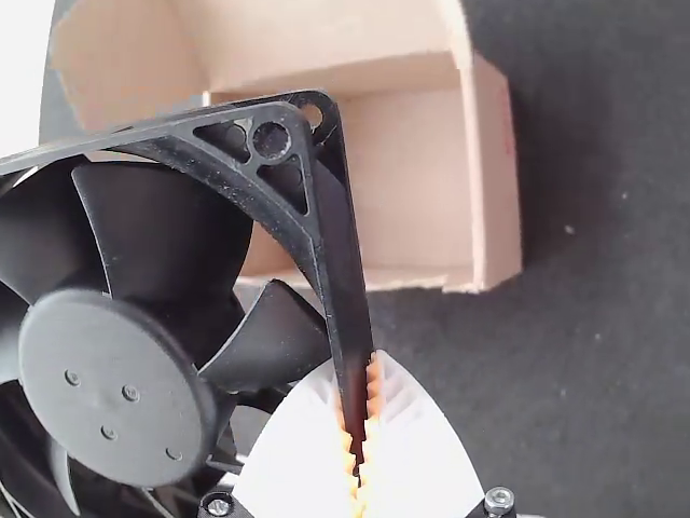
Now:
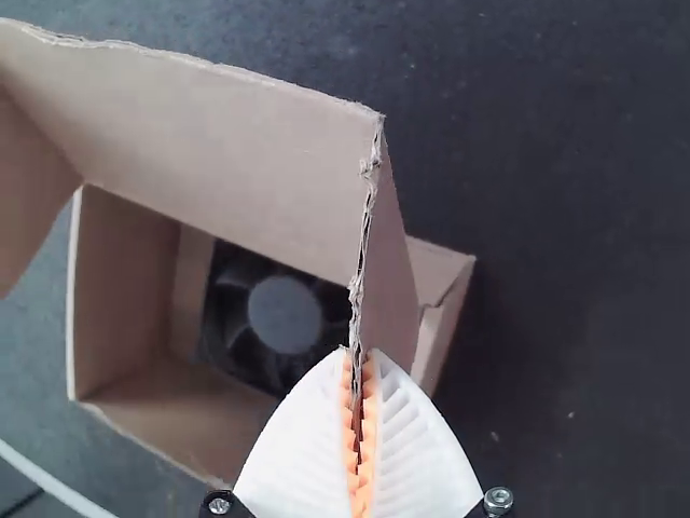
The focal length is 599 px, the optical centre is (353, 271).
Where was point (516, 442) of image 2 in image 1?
[592, 230]
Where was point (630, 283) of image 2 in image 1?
[638, 75]
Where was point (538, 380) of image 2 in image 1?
[593, 167]
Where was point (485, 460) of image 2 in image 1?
[570, 254]
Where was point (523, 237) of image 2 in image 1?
[550, 60]
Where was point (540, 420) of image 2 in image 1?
[605, 203]
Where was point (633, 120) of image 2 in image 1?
out of view
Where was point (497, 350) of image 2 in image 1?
[555, 149]
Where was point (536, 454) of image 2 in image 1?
[611, 238]
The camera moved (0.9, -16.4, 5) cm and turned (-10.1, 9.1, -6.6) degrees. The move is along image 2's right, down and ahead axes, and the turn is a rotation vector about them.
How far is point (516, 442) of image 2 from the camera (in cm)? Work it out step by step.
Match in image 1: (592, 230)
Lens distortion: too large to triangulate
Depth ≈ 29.8 cm
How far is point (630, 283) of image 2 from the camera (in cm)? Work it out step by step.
Match in image 1: (638, 75)
Lens distortion: too large to triangulate
Depth ≈ 26.2 cm
